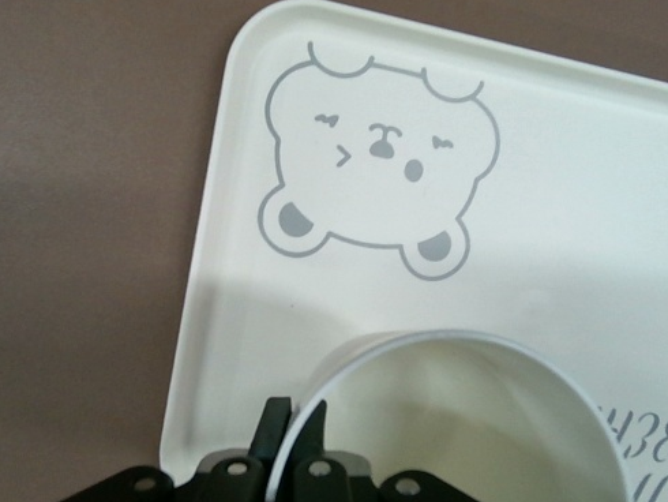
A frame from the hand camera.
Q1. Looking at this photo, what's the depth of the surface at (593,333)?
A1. 0.247m or so.

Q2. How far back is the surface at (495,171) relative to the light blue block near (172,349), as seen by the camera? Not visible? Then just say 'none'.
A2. none

